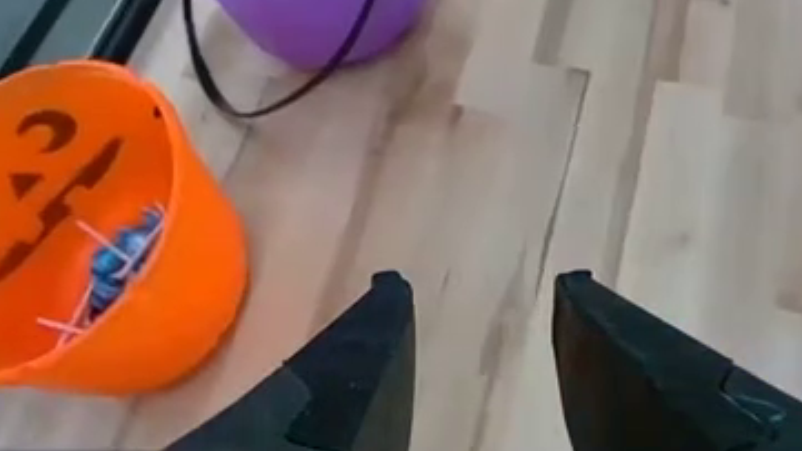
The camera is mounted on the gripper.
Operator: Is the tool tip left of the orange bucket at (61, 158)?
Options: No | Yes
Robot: No
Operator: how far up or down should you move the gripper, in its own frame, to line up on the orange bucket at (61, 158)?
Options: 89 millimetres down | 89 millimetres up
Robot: 89 millimetres down
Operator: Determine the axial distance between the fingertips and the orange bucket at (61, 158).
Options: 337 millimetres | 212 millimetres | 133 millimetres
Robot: 337 millimetres
